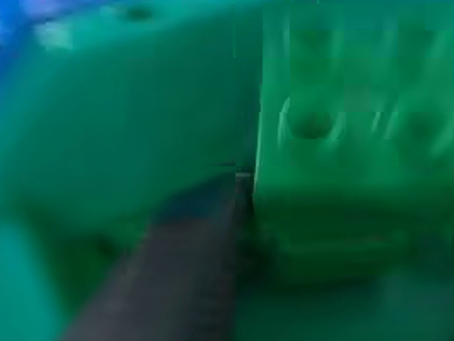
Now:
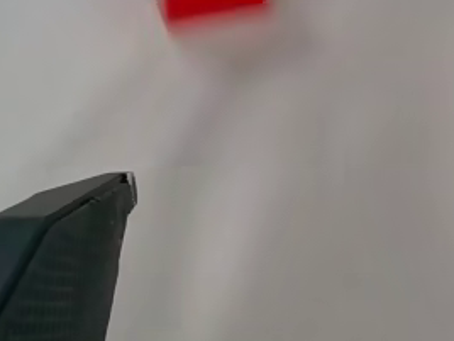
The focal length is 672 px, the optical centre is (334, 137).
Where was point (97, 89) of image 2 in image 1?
out of view
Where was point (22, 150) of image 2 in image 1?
out of view
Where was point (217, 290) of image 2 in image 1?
out of view
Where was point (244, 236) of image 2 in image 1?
out of view
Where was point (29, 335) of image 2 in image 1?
on the gripper
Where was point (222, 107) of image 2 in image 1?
out of view
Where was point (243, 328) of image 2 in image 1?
out of view
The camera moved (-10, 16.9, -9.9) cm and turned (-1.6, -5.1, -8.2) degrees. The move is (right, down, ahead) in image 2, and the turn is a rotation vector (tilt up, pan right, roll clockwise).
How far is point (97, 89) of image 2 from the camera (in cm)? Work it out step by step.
Same point in image 1: out of view, so can't triangulate
Estimated depth ≈ 18.2 cm
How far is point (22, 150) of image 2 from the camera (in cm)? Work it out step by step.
Same point in image 1: out of view, so can't triangulate
Estimated depth ≈ 16.6 cm
